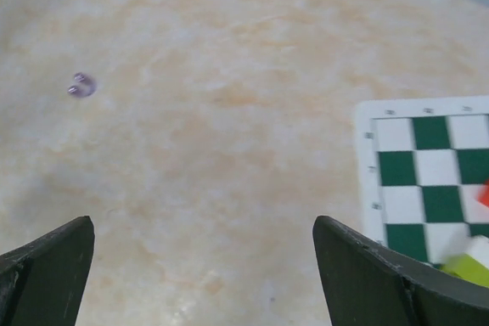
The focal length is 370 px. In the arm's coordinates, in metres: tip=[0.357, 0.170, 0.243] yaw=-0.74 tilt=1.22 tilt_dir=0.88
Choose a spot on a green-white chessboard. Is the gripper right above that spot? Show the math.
Green-white chessboard: pixel (436, 144)
Where the gripper would land: (237, 273)
Gap right in the image ≈ 0.205 m
Gap up in the image ≈ 0.124 m
Image right, in the arm's axes = (cos(yaw), sin(yaw)) = (cos(-0.74), sin(-0.74)) = (0.738, -0.674)
Image up, in the arm's axes = (-sin(yaw), cos(yaw)) = (0.674, 0.738)
Move = gap right × image right + gap up × image up = 0.205 × (0.738, -0.674) + 0.124 × (0.674, 0.738) = (0.235, -0.047) m
New position = tip + move = (0.357, 0.170) + (0.235, -0.047) = (0.592, 0.123) m
Length of the move = √(0.235² + (-0.047)²) = 0.240 m
Lined up (within 0.02 m)? 0.240 ≥ 0.02, so no
